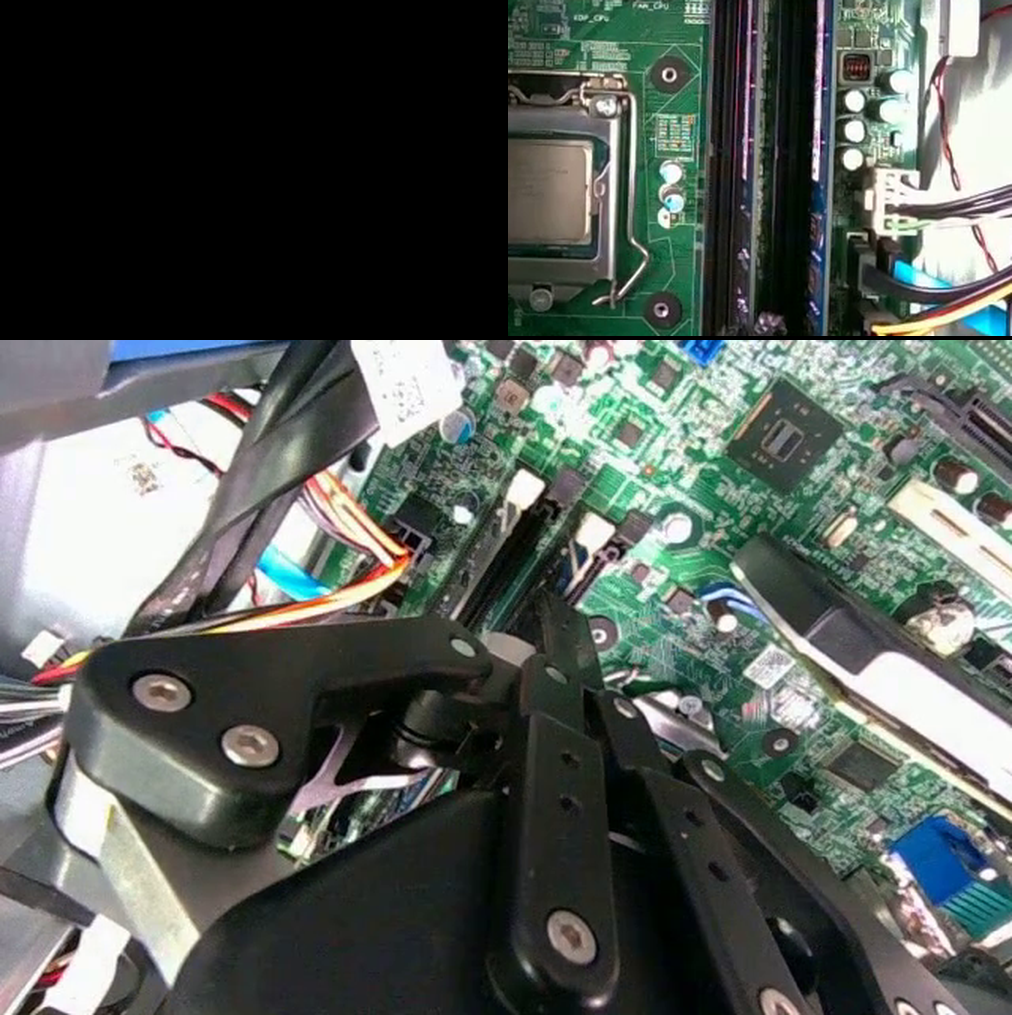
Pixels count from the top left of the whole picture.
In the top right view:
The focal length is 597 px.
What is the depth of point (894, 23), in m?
0.192
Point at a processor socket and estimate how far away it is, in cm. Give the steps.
Location: (538, 188)
Opposite edges: (542, 245), (544, 140)
Apparent span = √((544 - 542)² + (245 - 140)²) = 105 px
Real span ≈ 3.3 cm
Distance from the camera = focal length × real span / apparent span = 597 × 3.3 / 105 = 18.8 cm
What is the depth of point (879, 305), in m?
0.180
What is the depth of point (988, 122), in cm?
20.7
